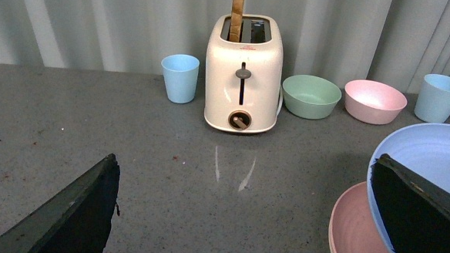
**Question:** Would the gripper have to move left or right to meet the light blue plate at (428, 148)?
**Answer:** Right

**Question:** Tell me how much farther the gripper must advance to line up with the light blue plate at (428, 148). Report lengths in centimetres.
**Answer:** Roughly 20.4 centimeters

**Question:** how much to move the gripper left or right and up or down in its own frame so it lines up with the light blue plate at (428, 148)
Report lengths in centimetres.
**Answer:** Right 24.0 centimeters and down 15.8 centimeters

